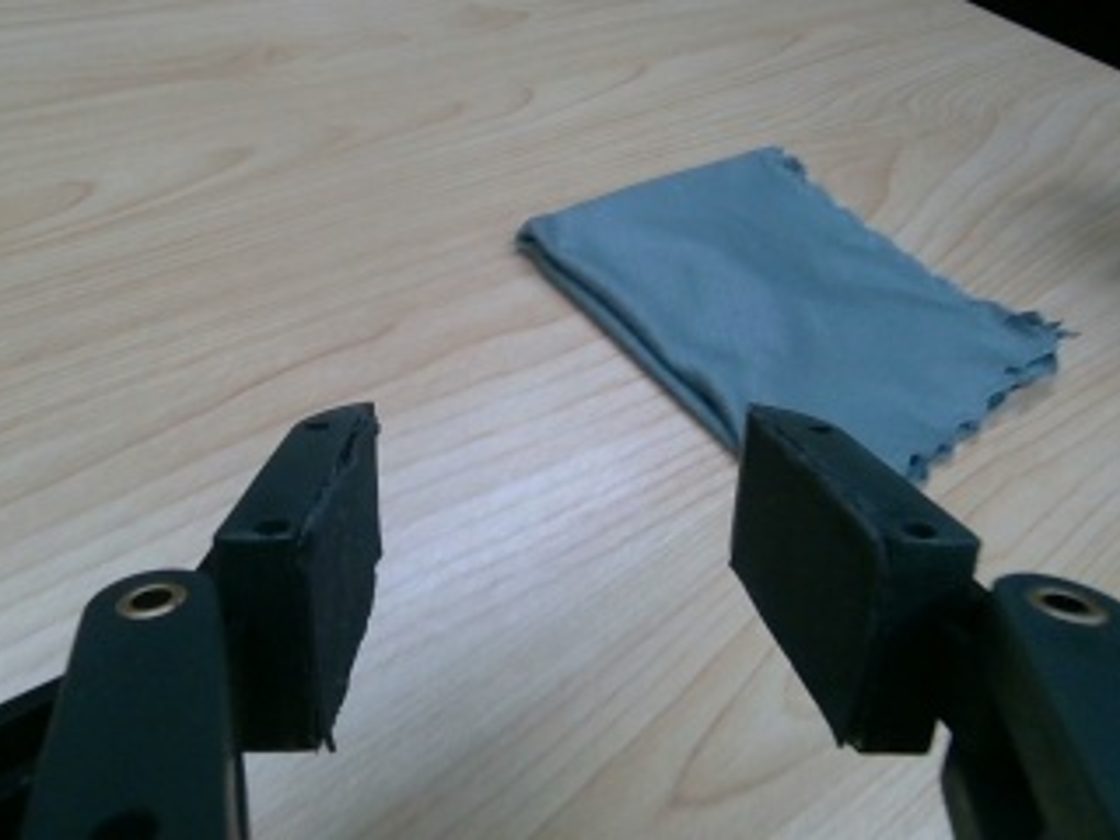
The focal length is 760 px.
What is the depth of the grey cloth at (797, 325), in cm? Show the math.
True size: about 12.8 cm
Opposite edges: (599, 200), (966, 432)
Apparent size = sqrt((966 - 599)^2 + (432 - 200)^2) = 434 px
Distance = focal length * true size / apparent size = 760 * 12.8 / 434 = 22.4 cm
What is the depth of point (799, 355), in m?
0.217
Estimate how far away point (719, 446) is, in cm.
19.2
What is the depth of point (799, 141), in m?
0.307
